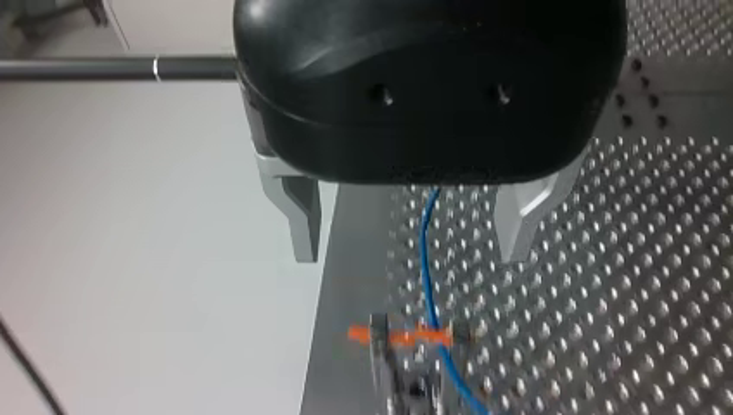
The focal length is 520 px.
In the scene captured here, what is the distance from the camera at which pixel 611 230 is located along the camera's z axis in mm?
397

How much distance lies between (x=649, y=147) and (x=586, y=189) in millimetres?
79

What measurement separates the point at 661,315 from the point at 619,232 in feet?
0.237

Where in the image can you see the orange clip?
[407, 338]

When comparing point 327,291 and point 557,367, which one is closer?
point 557,367

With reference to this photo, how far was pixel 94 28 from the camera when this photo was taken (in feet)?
6.521

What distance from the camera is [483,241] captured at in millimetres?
398

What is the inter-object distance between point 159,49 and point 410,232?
1.783m

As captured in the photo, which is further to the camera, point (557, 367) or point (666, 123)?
point (666, 123)

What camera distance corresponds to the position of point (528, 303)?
1.181ft

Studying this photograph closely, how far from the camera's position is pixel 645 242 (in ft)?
1.272

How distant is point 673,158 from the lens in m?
0.448

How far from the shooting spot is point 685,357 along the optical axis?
327 mm

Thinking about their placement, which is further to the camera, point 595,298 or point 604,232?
point 604,232

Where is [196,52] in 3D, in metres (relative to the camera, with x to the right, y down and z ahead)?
(-0.629, -0.612, 1.884)

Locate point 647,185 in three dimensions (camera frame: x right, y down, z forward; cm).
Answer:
(22.2, -3.1, 42.6)

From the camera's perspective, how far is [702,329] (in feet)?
1.113

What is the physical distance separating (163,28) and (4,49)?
57.0 cm
